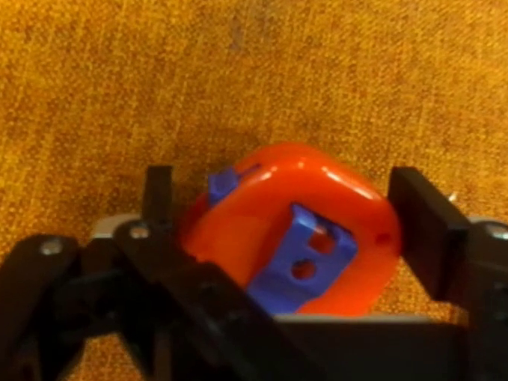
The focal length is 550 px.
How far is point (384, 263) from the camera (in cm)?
14.9
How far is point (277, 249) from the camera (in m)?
0.145
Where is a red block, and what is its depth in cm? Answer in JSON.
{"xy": [258, 231], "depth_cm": 14.6}
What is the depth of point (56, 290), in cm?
10.2
